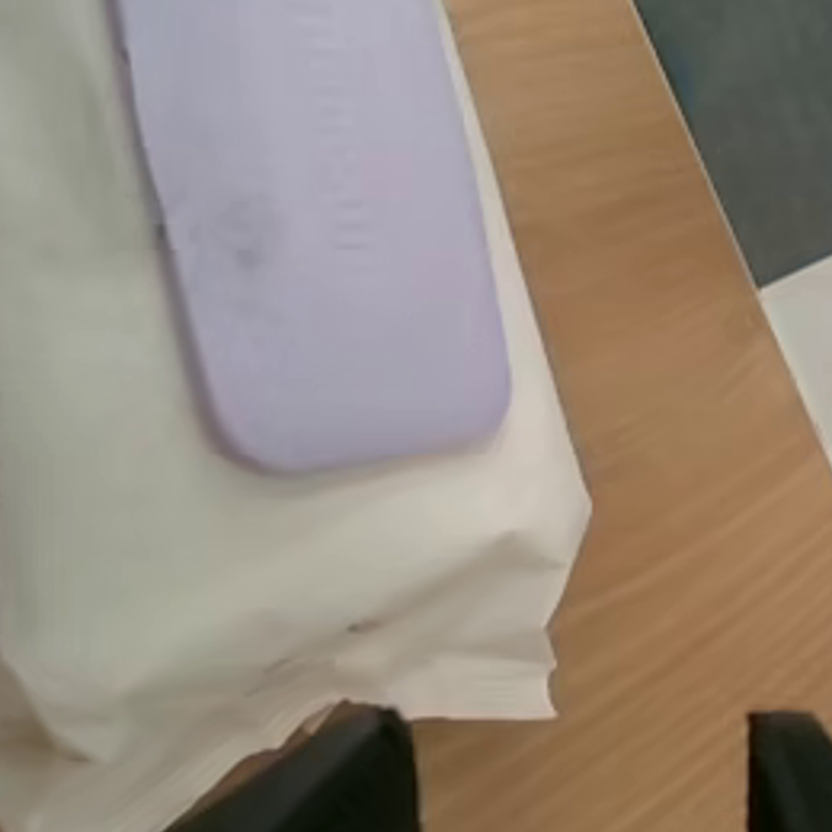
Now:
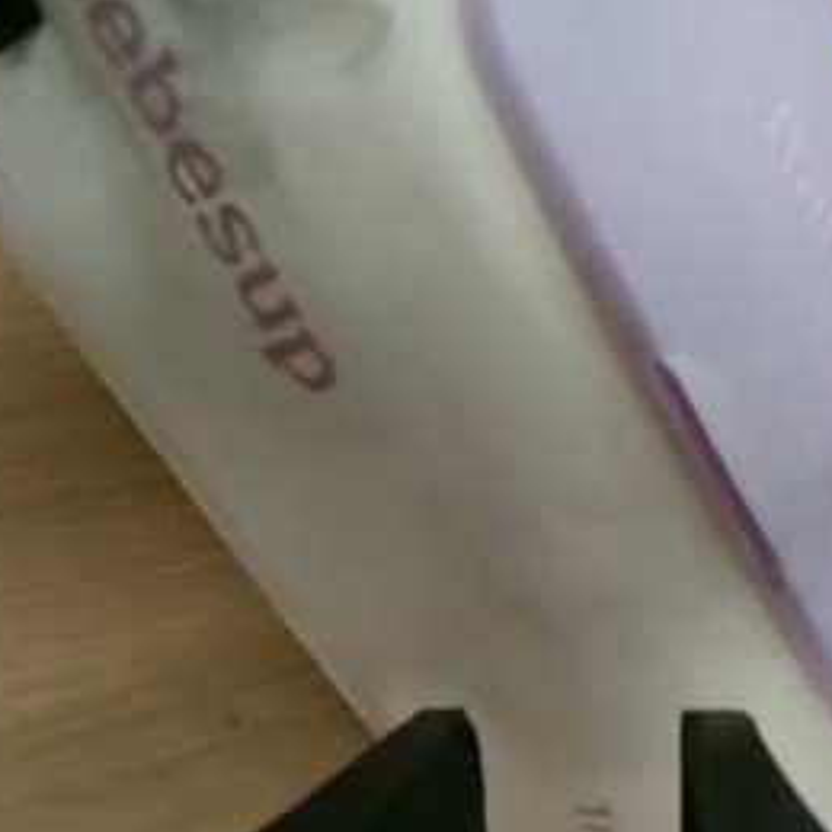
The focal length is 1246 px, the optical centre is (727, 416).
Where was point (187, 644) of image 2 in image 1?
out of view
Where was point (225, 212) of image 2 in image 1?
moved
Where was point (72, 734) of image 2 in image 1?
out of view
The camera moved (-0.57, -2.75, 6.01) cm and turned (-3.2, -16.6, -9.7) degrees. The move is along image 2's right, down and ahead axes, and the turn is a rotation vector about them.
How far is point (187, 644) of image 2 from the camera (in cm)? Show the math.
Same point in image 1: out of view, so can't triangulate
Estimated depth ≈ 19.9 cm
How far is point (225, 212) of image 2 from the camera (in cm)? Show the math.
Same point in image 1: it moved, so can't triangulate
Estimated depth ≈ 11.8 cm
